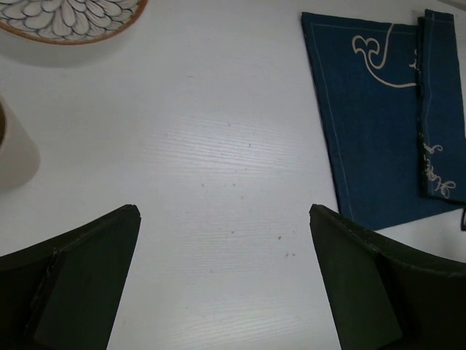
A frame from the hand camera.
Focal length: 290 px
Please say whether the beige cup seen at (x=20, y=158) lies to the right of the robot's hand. no
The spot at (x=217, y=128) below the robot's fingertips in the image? No.
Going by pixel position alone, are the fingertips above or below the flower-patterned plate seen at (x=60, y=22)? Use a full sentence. In the photo, the fingertips are below the flower-patterned plate seen at (x=60, y=22).
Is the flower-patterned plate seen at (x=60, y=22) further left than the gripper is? yes
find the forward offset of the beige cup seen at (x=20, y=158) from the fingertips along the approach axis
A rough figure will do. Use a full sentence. Counting only the direction the gripper points, the beige cup seen at (x=20, y=158) is ahead of the jaw tips by 3 in.
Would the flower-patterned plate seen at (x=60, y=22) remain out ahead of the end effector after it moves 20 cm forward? yes
